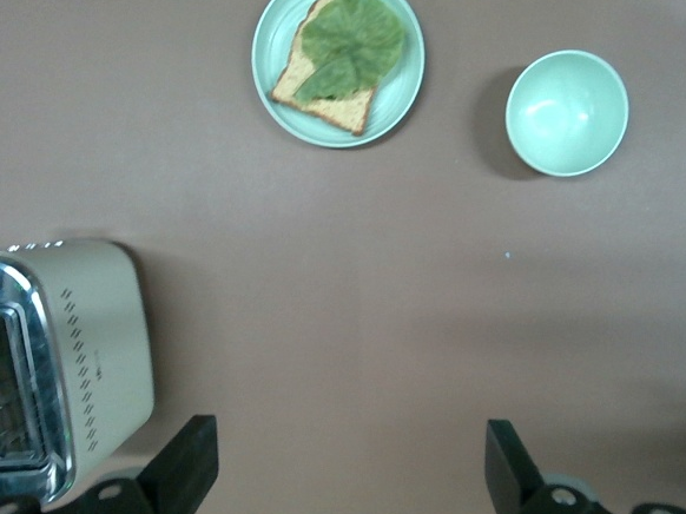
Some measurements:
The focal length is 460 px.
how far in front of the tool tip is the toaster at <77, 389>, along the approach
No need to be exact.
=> 27 centimeters
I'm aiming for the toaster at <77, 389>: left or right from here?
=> left
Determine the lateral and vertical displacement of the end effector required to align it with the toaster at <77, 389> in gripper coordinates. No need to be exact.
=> left: 29 centimeters, down: 8 centimeters
